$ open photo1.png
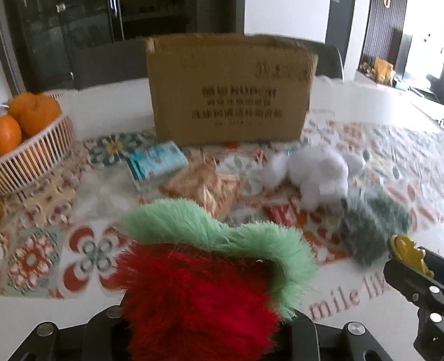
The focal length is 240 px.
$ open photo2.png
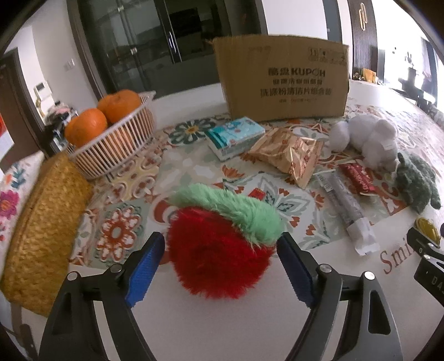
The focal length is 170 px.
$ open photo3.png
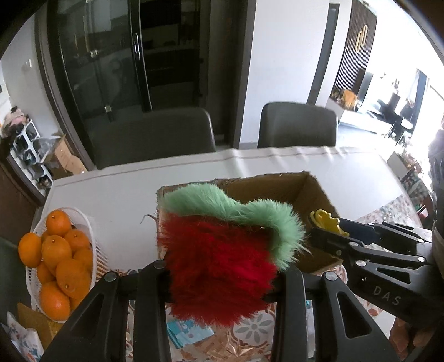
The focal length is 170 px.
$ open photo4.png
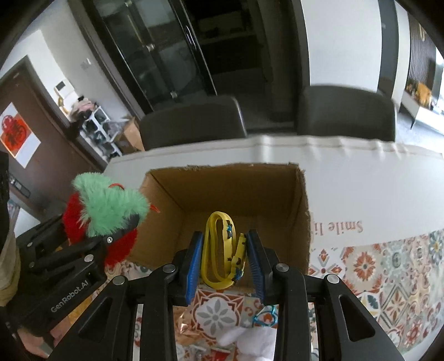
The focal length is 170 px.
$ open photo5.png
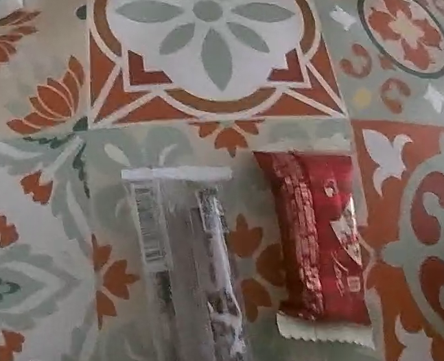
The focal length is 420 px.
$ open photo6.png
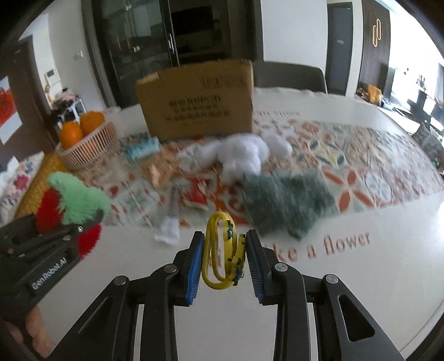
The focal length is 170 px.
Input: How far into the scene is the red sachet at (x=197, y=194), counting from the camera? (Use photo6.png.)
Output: 24.1 centimeters.
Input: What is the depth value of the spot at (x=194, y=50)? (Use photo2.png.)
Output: 232.1 centimeters.
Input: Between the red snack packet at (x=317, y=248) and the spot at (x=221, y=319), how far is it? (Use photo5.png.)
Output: 3.3 centimeters.
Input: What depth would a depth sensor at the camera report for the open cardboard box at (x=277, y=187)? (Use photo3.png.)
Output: 25.6 centimeters.
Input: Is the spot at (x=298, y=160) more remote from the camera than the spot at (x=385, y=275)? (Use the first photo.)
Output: Yep.
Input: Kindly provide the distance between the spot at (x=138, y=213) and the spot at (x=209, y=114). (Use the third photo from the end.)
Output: 41.0 centimeters.
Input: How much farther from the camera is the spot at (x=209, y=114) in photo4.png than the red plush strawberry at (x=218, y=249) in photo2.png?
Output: 36.4 centimeters.
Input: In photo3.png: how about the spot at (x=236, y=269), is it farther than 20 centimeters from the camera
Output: Nope.
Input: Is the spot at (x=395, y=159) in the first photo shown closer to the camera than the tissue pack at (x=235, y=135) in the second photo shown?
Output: Nope.
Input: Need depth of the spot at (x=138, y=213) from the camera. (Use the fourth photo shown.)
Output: 11.7 centimeters.
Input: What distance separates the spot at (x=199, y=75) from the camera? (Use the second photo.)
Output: 52.2 centimeters.
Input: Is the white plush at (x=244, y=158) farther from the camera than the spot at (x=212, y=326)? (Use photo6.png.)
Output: Yep.
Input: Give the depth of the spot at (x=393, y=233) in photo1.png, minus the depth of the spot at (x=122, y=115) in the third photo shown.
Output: -92.6 centimeters.
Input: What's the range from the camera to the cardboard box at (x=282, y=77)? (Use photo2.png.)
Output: 20.8 centimeters.
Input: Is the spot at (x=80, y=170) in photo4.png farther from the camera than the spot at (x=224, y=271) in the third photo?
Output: Yep.
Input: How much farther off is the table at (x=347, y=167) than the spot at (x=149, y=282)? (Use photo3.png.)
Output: 42.2 centimeters.
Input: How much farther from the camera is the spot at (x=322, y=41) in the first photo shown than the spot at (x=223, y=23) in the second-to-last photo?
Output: 123.8 centimeters.
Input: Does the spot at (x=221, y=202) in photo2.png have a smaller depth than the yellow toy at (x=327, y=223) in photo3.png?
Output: Yep.
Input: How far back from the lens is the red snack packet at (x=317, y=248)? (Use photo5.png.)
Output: 11.5 centimeters.
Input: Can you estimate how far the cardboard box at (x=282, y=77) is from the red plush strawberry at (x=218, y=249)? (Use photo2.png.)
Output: 25.5 centimeters.
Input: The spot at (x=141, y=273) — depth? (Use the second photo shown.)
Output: 7.4 centimeters.
